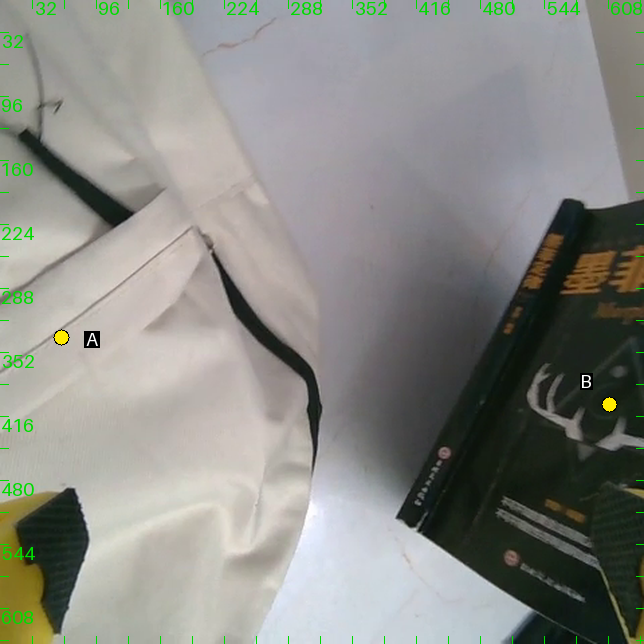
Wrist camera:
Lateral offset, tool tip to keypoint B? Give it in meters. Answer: right: 0.119
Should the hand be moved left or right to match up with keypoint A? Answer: left
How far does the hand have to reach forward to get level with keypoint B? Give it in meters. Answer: 0.120
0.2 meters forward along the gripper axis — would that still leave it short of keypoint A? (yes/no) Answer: no
